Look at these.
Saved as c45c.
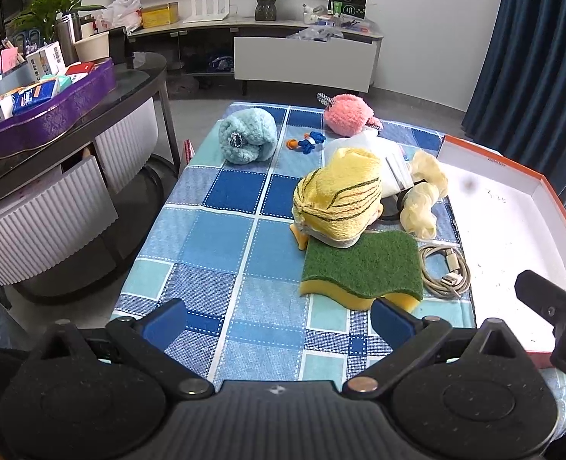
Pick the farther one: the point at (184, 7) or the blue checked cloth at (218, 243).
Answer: The point at (184, 7)
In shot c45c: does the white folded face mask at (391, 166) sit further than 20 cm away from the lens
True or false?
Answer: True
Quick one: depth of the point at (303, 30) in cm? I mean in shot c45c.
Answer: 100.1 cm
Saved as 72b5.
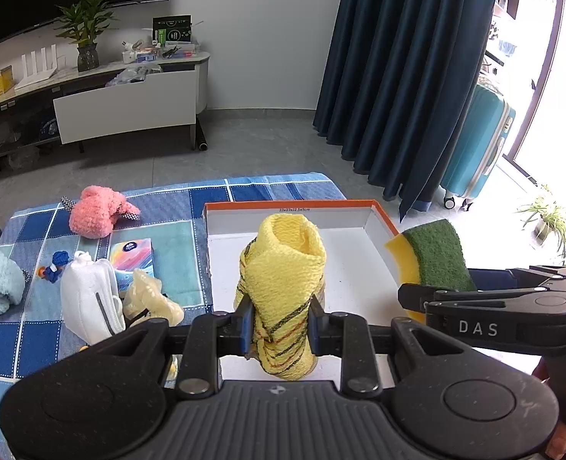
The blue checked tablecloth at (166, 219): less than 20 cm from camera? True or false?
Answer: False
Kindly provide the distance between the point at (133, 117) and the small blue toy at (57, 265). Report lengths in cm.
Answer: 90.8 cm
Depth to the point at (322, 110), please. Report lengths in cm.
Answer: 150.2 cm
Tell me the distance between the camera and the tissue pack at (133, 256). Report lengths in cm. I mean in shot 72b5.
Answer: 27.8 cm
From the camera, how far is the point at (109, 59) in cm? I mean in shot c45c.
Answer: 38.5 cm
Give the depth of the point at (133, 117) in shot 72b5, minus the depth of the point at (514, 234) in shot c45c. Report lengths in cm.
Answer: 65.6 cm
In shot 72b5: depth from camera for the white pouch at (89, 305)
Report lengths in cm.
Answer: 20.5 cm
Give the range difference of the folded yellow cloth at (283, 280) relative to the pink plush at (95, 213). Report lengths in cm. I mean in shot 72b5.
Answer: -15.5 cm
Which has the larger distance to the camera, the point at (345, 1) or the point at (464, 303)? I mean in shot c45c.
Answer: The point at (345, 1)
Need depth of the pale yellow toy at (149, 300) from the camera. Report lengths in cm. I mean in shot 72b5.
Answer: 21.3 cm
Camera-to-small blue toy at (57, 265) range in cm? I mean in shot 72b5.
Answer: 25.6 cm
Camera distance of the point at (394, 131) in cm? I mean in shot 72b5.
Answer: 106.2 cm
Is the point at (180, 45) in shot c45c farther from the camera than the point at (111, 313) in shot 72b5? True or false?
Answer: True
